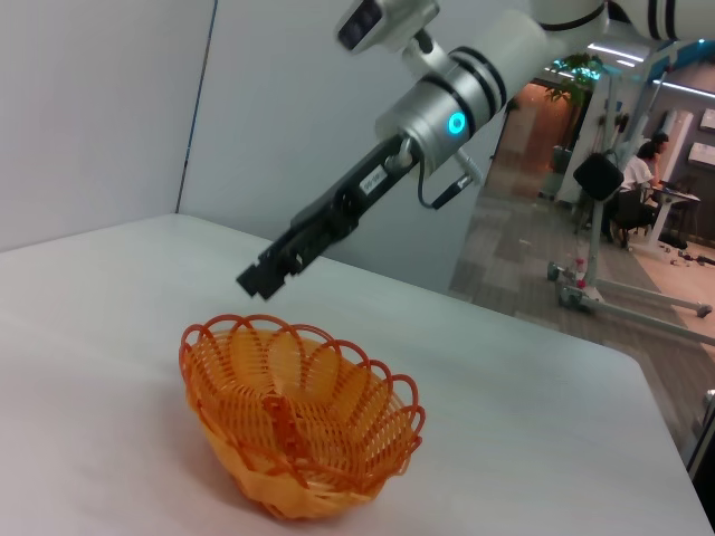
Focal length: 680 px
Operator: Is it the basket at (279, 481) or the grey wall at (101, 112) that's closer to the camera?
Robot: The basket.
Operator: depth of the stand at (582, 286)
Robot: 3.893 m.
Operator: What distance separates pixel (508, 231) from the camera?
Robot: 5.193 m.
